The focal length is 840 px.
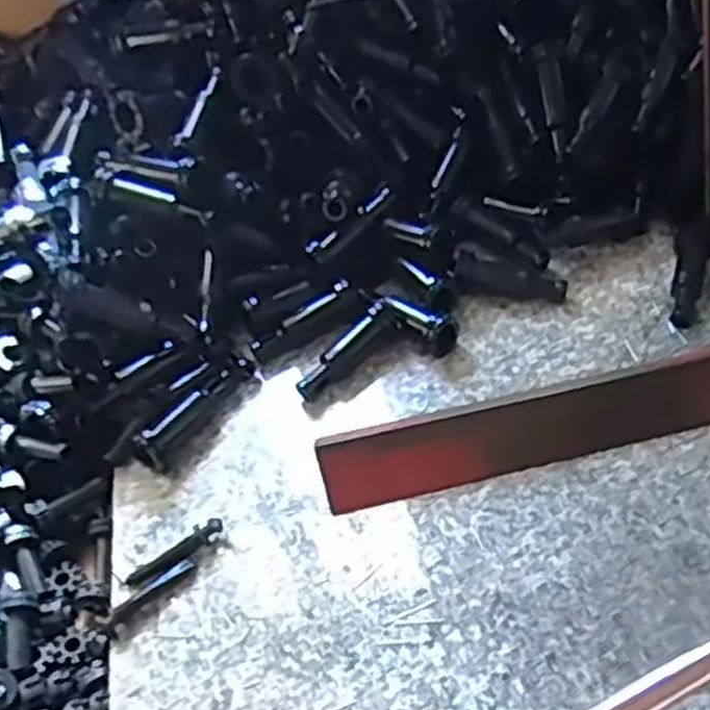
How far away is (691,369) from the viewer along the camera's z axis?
0.434 meters

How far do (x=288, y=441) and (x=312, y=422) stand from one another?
0.019 metres

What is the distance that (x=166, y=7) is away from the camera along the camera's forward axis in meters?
0.565

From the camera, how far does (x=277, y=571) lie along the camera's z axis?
0.412 meters

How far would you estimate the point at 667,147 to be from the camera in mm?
514

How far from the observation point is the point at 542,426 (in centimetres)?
43.1

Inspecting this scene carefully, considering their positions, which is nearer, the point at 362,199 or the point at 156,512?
the point at 156,512

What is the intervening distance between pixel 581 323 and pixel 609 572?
16.8 centimetres

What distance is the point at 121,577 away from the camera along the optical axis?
42.3 centimetres

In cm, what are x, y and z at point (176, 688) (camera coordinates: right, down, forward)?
(-8.1, 15.2, 37.8)

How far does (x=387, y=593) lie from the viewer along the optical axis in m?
0.392

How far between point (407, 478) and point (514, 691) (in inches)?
4.98

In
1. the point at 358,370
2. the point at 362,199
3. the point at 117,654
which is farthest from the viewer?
the point at 362,199

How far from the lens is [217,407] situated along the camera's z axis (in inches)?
19.08

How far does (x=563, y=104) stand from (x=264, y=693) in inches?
15.00

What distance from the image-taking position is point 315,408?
48.4 centimetres

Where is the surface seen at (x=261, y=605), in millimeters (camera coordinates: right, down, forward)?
(-44, 120, 399)

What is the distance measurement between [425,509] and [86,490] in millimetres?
184

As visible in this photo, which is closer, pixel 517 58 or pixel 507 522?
pixel 507 522

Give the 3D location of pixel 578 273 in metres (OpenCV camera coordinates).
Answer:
(0.140, -0.050, 0.523)

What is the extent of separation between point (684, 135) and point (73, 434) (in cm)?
38.4

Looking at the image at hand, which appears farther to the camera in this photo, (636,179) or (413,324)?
(636,179)

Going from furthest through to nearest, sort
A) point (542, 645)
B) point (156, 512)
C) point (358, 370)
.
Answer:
point (358, 370) > point (156, 512) > point (542, 645)
